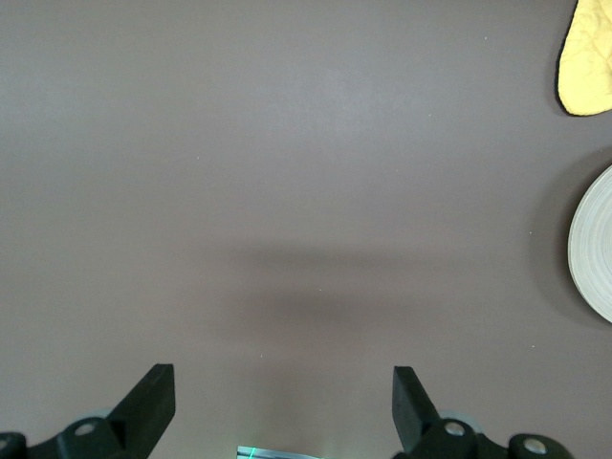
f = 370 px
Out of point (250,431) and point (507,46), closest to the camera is point (507,46).
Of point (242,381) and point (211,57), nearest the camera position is point (211,57).
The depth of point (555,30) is five hundred sixteen millimetres.
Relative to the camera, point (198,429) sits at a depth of seven hundred seven millimetres.
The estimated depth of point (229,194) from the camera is six hundred nine millimetres.
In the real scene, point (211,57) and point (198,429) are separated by six hundred sixty-six millimetres, point to point.
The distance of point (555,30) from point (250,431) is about eight hundred twenty-two millimetres.
